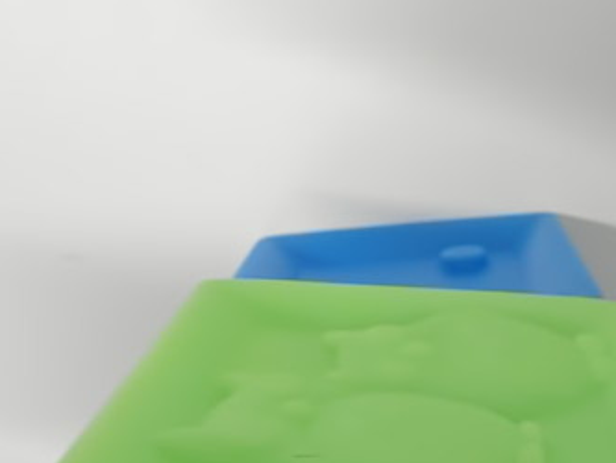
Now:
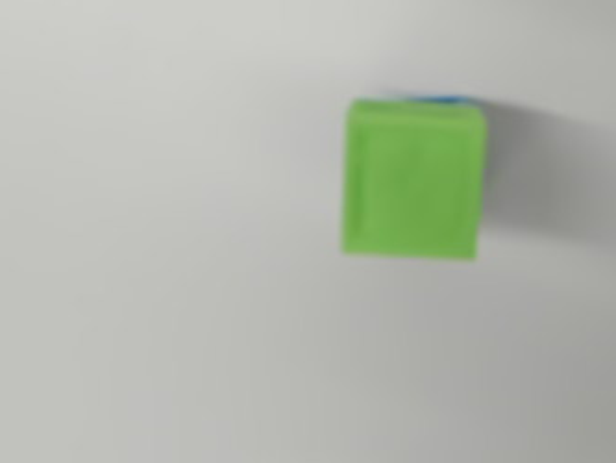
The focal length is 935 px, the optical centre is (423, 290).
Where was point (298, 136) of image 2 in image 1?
[107, 310]
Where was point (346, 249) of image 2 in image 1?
out of view
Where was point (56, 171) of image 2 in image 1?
out of view
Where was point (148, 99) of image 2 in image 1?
out of view
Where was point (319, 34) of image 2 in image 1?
[146, 38]
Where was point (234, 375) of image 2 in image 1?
out of view
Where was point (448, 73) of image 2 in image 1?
[511, 144]
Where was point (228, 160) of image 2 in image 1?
out of view
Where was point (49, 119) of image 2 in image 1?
out of view
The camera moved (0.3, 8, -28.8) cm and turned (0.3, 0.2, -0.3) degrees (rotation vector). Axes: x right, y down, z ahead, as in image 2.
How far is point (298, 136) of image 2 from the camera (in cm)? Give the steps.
In image 1: (107, 310)
Lens distortion: small
With the camera's turn undone = (107, 310) rotated by (-0.3, -0.2, 0.3) degrees = (103, 313)
Disparity in x = 103 - 298 = -195 px
Pixels from centre = 103 - 423 = -320 px
Depth = (focal length × move right - pixels from centre × move ahead) / disparity = (935 × 0.3 - (-320) × (-28.8)) / (-195) = (280.5 - 9216) / (-195) = -8935.5 / (-195) = 45.8 cm
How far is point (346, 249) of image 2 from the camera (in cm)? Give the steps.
In image 1: out of view, so can't triangulate
Depth ≈ 36.5 cm
